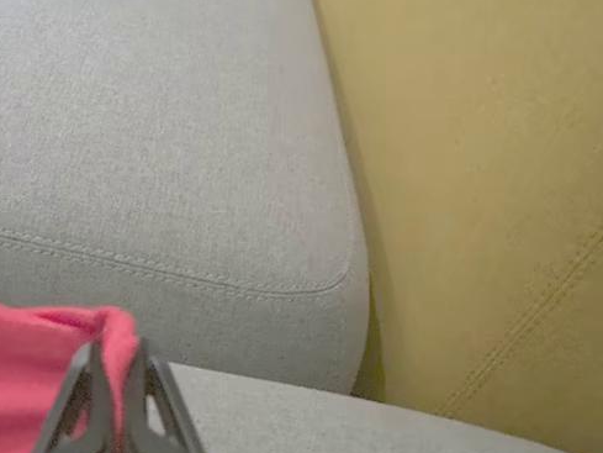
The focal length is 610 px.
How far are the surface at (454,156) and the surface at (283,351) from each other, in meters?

About 0.188 m.

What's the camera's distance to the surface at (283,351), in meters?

About 0.408 m.

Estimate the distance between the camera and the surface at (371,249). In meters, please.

About 0.555 m.

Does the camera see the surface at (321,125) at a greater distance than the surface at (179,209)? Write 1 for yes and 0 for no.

1

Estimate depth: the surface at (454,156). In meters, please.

About 0.487 m.

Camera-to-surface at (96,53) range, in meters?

About 0.510 m.

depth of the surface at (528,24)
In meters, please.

About 0.448 m.

